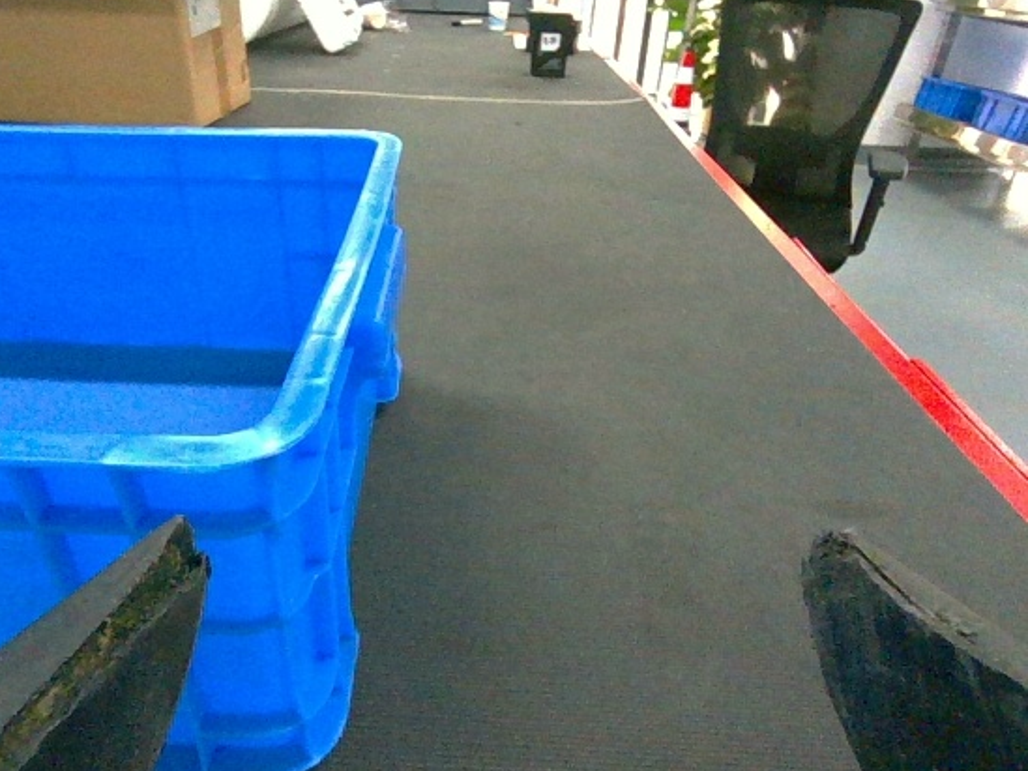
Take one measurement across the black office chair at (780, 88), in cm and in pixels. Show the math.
True size ≈ 43.0 cm
Endpoints: (714, 76), (876, 106)
Size in pixels = √((876 − 714)² + (106 − 76)²) = 165 px
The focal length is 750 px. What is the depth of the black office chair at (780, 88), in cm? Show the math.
Distance from the camera = focal length × true size / size in pixels = 750 × 43.0 / 165 = 195.5 cm
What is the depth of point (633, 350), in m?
0.602
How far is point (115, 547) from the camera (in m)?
0.217
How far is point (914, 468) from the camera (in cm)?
47.4
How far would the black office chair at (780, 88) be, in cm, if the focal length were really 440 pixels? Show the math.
Distance from the camera = focal length × true size / size in pixels = 440 × 43.0 / 165 = 114.7 cm
